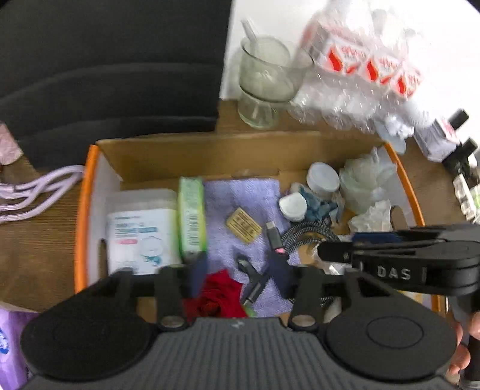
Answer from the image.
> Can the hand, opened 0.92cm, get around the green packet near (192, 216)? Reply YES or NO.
NO
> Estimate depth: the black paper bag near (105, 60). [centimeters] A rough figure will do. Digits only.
13
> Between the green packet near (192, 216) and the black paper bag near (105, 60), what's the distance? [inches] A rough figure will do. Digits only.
6
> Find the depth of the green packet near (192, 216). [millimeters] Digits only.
173
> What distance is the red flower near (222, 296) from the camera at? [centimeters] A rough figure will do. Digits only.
17
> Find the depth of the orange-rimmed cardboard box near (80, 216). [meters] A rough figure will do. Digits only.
0.14
